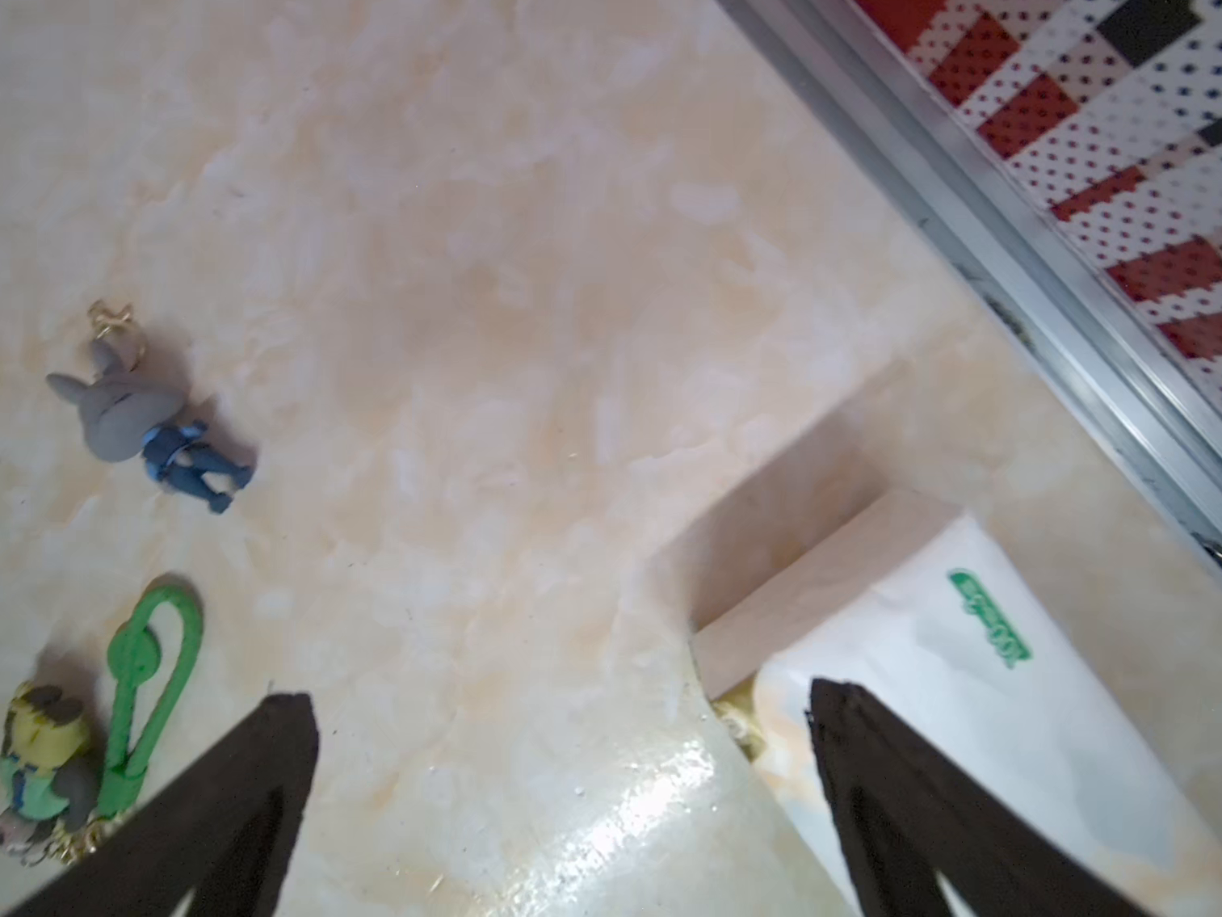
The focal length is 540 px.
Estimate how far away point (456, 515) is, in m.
0.217
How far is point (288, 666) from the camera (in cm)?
22.4
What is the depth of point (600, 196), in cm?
21.2
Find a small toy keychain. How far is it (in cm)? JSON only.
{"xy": [126, 406], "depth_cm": 20.3}
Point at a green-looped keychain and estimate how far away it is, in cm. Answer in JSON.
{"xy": [136, 649], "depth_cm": 22.7}
